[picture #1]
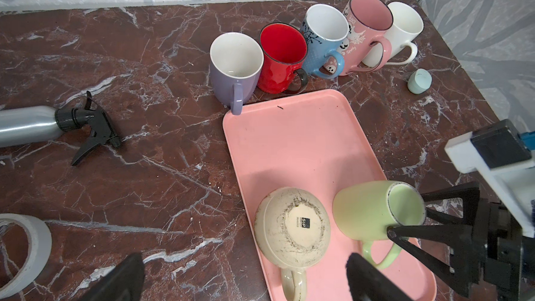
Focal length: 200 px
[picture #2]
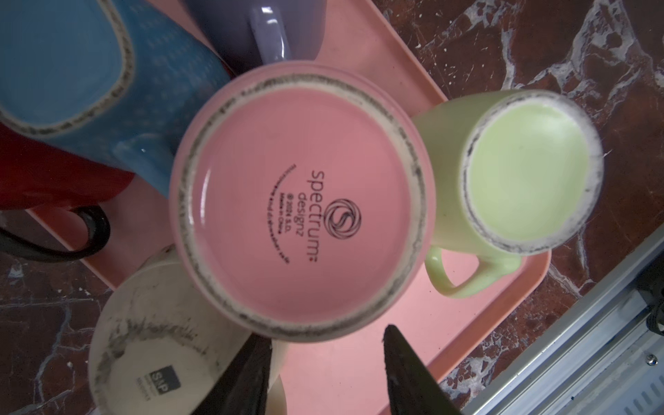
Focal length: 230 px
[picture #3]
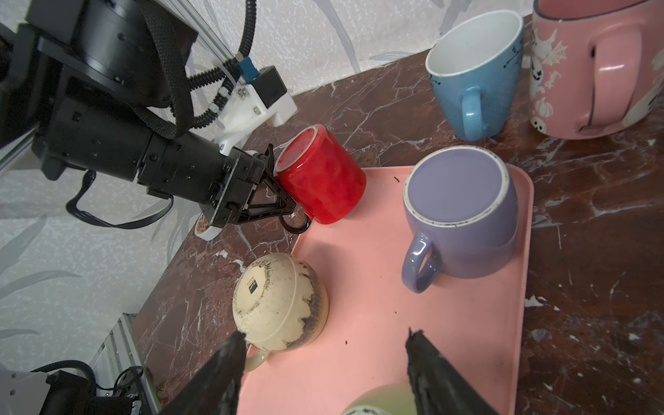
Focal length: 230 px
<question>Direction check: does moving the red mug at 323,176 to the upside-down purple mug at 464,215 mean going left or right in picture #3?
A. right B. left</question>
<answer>A. right</answer>
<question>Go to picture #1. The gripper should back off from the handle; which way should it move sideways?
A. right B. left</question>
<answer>B. left</answer>
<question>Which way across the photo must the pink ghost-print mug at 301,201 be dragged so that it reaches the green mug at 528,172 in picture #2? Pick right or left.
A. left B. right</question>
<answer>B. right</answer>
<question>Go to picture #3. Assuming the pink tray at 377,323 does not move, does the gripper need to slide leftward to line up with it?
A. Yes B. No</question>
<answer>B. No</answer>
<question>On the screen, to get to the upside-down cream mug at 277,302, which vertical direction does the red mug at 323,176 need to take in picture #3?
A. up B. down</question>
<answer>B. down</answer>
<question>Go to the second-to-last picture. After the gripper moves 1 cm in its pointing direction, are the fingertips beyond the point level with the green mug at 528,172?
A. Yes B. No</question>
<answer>B. No</answer>
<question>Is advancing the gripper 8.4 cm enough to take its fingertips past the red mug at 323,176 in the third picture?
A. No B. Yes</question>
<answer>A. No</answer>
